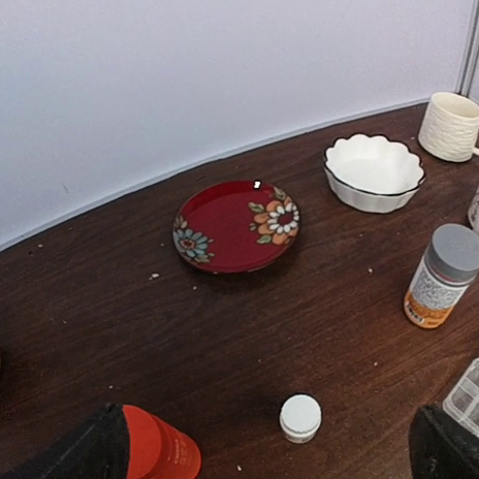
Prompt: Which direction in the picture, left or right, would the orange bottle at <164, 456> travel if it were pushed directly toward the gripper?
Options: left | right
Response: right

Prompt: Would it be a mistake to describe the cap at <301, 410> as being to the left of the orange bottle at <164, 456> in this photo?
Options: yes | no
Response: yes

